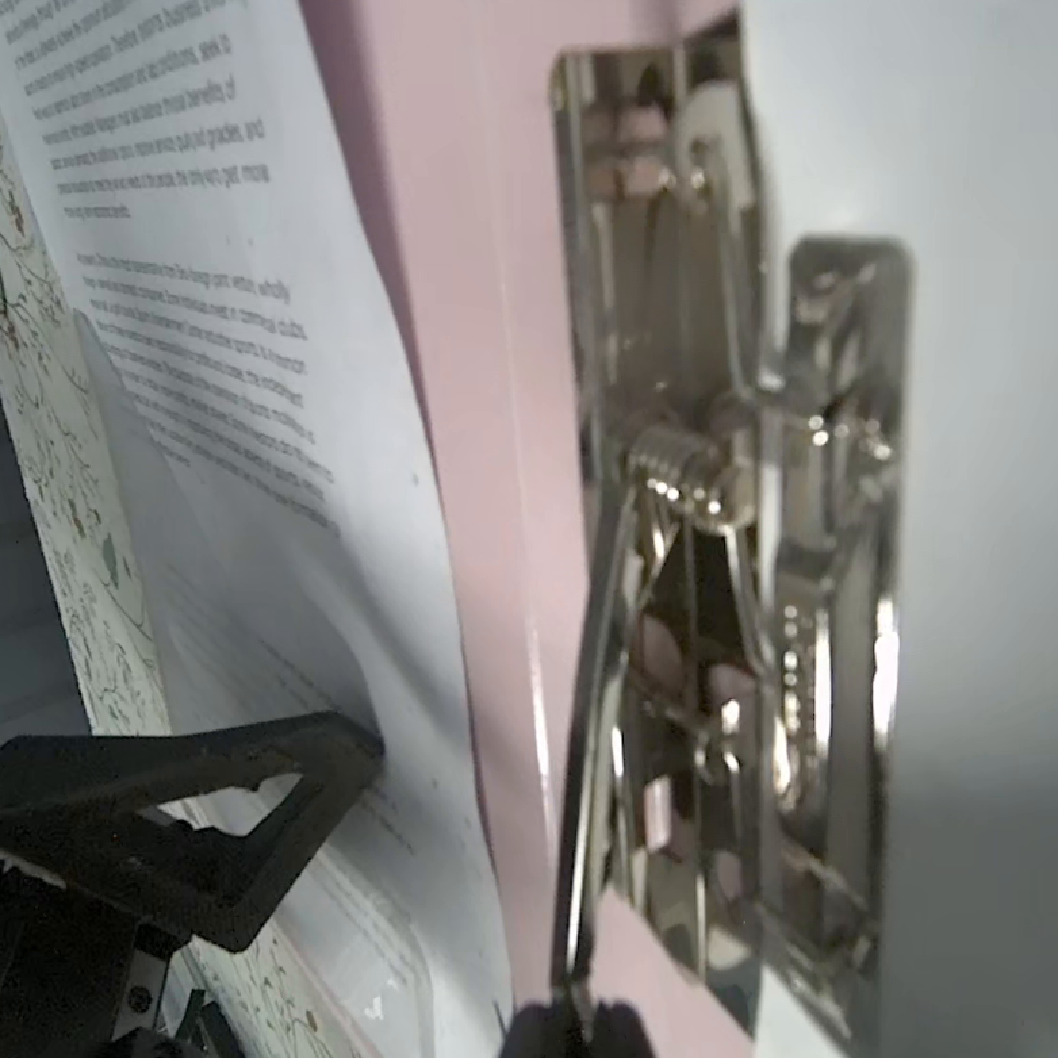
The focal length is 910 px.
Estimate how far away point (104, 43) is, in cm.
17.8
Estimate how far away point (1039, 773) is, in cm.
6.5
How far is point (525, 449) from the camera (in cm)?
10.2
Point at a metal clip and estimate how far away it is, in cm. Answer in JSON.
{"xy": [742, 371], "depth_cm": 7.4}
